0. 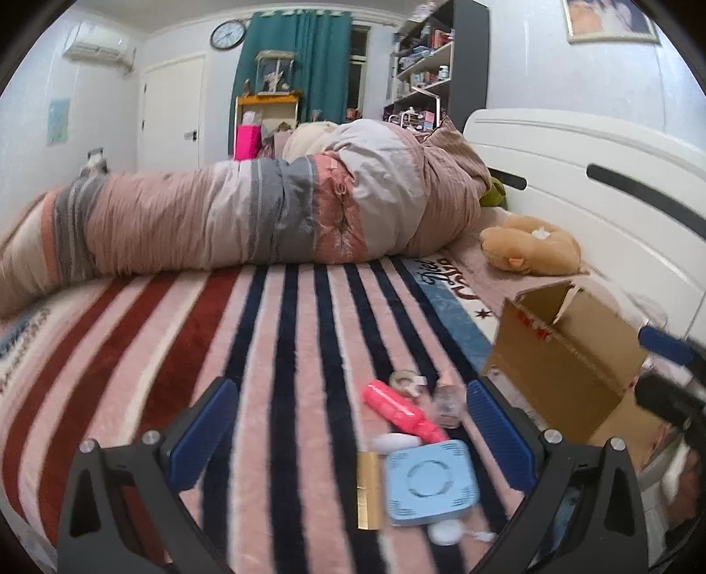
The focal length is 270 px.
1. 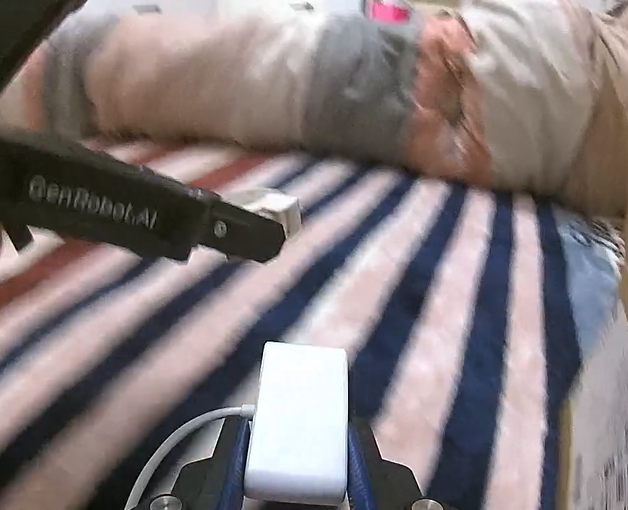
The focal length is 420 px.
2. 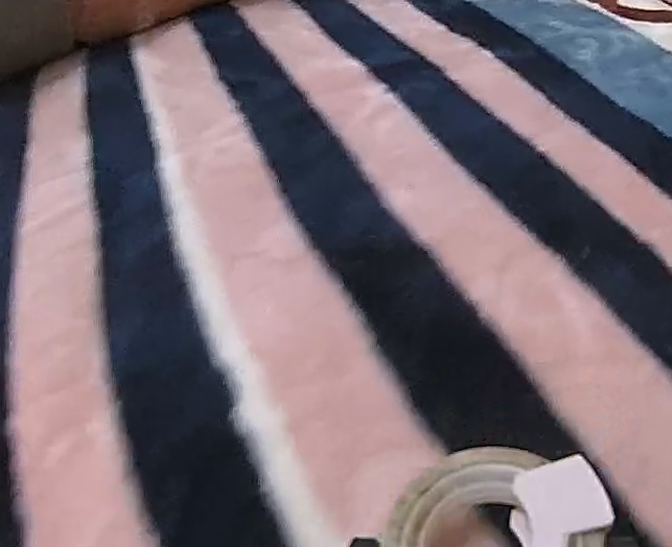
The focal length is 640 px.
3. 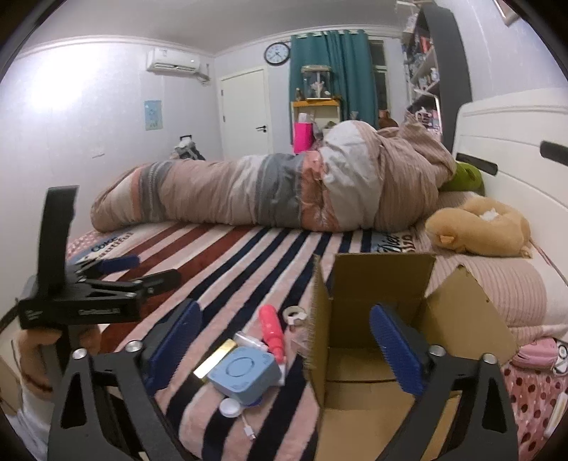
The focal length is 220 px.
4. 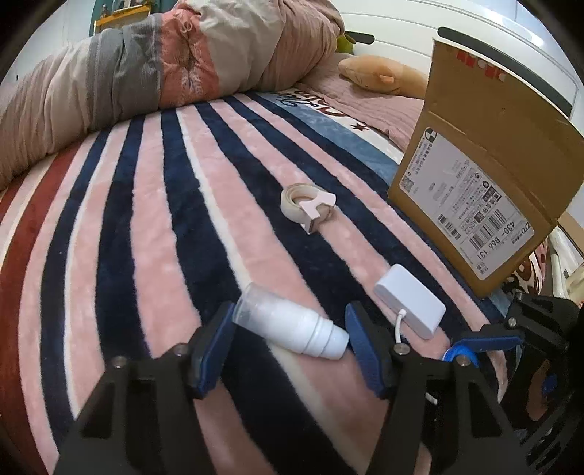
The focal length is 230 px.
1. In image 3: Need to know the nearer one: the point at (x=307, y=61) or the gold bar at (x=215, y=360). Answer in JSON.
{"estimate": "gold bar at (x=215, y=360)"}
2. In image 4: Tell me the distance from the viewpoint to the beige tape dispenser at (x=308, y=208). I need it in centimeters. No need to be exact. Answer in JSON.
{"estimate_cm": 17}
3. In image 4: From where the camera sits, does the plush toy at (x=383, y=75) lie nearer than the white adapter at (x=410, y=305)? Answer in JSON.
{"estimate": false}
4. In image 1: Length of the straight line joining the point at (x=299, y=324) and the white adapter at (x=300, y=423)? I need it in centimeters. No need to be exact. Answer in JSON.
{"estimate_cm": 17}
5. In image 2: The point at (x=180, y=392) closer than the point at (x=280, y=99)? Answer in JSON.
{"estimate": true}
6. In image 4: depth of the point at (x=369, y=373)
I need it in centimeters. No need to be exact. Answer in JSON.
{"estimate_cm": 8}
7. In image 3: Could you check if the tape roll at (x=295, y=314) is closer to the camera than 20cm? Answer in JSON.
{"estimate": false}
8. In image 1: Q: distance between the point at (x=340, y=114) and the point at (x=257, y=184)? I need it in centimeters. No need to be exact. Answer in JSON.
{"estimate_cm": 17}
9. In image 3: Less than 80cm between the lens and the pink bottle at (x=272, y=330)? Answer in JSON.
{"estimate": true}
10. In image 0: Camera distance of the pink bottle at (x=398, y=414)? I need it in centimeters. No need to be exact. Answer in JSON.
{"estimate_cm": 28}
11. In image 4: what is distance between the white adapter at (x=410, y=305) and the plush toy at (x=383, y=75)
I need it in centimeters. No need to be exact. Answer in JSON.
{"estimate_cm": 44}
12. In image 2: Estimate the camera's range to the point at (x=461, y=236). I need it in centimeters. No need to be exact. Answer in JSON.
{"estimate_cm": 20}
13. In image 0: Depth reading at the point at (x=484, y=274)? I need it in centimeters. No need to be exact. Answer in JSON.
{"estimate_cm": 60}
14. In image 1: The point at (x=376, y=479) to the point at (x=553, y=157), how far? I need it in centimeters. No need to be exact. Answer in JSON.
{"estimate_cm": 57}
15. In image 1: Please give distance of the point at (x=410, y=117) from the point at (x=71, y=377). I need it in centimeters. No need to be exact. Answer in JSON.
{"estimate_cm": 52}
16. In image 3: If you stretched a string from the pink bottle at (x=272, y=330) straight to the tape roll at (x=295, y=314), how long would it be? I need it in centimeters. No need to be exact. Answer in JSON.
{"estimate_cm": 8}
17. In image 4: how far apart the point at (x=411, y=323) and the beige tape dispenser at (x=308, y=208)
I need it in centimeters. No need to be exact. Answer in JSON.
{"estimate_cm": 11}
